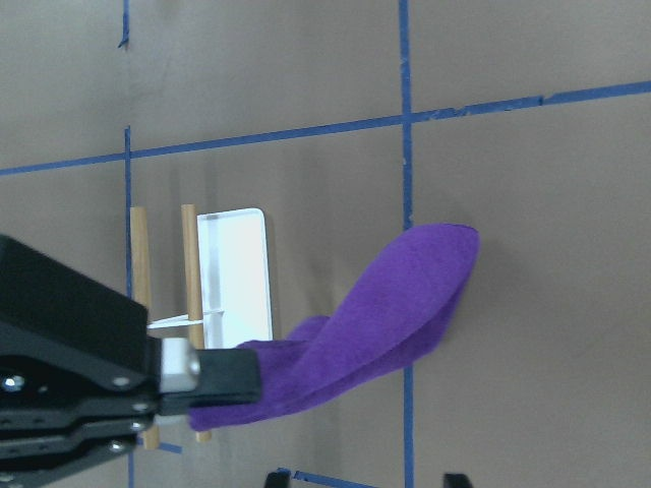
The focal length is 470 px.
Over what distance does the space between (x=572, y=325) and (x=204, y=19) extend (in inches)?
21.74

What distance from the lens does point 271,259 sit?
56.2 centimetres

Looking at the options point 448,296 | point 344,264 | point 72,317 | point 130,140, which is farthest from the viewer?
point 130,140

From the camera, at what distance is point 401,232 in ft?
1.620

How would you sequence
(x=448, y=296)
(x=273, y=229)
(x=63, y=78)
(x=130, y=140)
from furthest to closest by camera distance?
(x=63, y=78) > (x=130, y=140) > (x=273, y=229) > (x=448, y=296)

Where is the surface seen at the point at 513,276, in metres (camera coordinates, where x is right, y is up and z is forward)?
(0.177, -0.032, 0.447)

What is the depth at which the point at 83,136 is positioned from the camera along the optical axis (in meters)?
0.697

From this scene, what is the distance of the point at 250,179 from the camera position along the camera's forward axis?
0.574 meters

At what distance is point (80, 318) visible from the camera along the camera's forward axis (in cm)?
15.3

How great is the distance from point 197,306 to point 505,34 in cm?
40.4

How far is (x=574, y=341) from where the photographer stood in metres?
0.426

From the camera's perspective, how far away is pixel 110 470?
2.218 ft

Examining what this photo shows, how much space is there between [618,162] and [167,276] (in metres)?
0.531

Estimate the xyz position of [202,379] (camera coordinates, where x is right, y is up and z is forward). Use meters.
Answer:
(-0.048, -0.053, 0.181)

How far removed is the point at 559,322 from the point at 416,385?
6.02 inches

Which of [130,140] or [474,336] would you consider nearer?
[474,336]

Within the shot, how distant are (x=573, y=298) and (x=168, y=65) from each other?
1.834 ft

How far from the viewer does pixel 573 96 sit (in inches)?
16.73

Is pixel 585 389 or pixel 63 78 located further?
pixel 63 78

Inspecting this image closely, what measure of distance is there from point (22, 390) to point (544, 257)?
16.32 inches

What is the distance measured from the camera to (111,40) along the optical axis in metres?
0.673

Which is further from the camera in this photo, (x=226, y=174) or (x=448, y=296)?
(x=226, y=174)

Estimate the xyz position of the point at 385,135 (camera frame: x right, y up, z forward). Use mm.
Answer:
(62, 114, 501)
